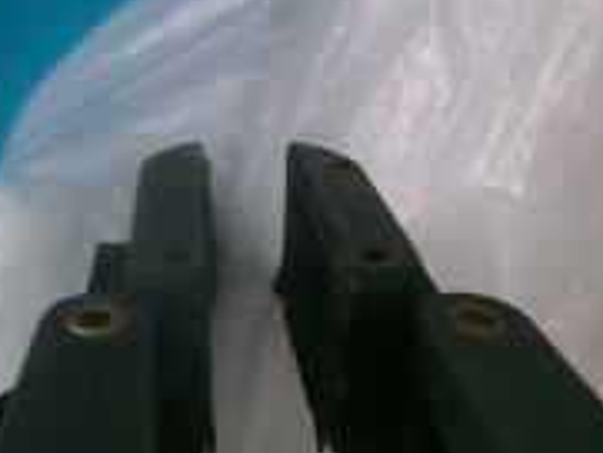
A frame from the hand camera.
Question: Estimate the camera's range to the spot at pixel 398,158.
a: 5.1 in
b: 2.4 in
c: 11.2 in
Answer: a

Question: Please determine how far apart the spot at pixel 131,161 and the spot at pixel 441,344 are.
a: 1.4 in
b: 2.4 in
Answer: b

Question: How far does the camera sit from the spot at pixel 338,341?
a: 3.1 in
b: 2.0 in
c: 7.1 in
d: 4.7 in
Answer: a

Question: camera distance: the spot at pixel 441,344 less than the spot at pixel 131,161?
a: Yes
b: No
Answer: a

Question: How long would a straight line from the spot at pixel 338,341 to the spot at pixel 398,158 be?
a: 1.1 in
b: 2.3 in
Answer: b

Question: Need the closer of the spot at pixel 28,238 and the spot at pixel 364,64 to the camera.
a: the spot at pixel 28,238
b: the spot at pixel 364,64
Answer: a

